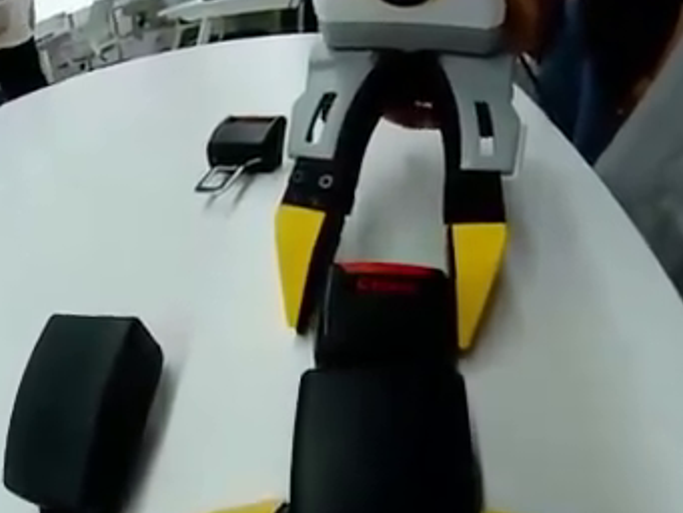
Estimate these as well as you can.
In this image, is the point at <165, 365> over 7 centimetres away from the camera? Answer yes or no.
Yes.

i need the depth for the point at <273, 435>
Give it in cm.
13.8 centimetres.

How far does the point at <43, 91> lie from the point of view of this shot, in cm?
66.1 centimetres.

Next, the distance between the point at <63, 271> and the point at <567, 375>. Give it in cm.
27.0 centimetres.

So how far away from us is the point at <49, 371> in this picture, in cm?
12.5 centimetres.

From where the camera stands, is the point at <63, 271> or the point at <567, 375> closer?
The point at <567, 375>.

Need depth of the point at <649, 191> from the camera. Give it in cm.
24.6 centimetres.

